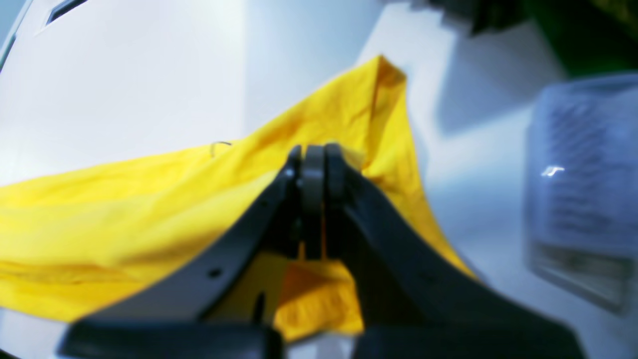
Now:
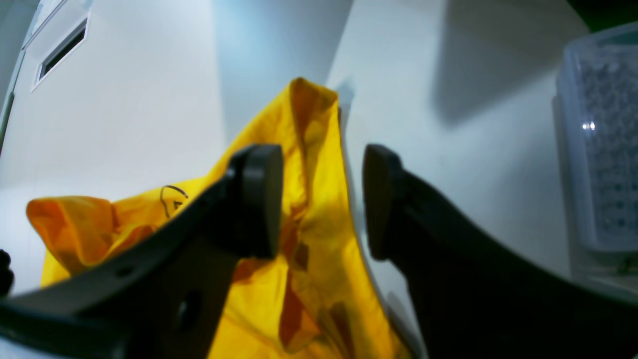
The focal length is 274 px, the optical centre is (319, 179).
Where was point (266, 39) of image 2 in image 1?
[296, 32]
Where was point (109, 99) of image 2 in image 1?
[125, 59]
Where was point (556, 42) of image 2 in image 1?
[542, 82]
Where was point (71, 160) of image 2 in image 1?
[74, 110]
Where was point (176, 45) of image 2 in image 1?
[205, 20]
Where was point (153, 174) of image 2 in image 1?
[166, 137]
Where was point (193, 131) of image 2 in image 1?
[213, 102]
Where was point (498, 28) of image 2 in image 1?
[499, 62]
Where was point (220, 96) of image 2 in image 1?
[244, 75]
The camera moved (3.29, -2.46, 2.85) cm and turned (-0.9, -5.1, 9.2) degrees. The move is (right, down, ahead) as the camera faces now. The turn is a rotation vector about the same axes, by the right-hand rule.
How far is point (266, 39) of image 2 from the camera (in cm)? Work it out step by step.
In image 1: (296, 32)
Lens distortion: small
Without the rotation = (296, 32) rotated by (0.9, 5.1, -9.2) degrees = (297, 31)
Shift in x = 297 - 266 = 31 px
Pixels from centre = 297 - 319 = -22 px
Depth = (focal length * move right - pixels from centre * move ahead) / shift = (274 * 3.29 - (-22) * 2.85) / 31 = (901.46 - (-62.7)) / 31 = 964.16 / 31 = 31.1 cm
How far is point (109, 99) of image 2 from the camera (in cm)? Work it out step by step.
In image 1: (125, 59)
Lens distortion: small
Without the rotation = (125, 59) rotated by (0.9, 5.1, -9.2) degrees = (143, 90)
Shift in x = 143 - 109 = 34 px
Pixels from centre = 143 - 319 = -176 px
Depth = (focal length * move right - pixels from centre * move ahead) / shift = (274 * 3.29 - (-176) * 2.85) / 34 = (901.46 - (-501.6)) / 34 = 1403.06 / 34 = 41.3 cm
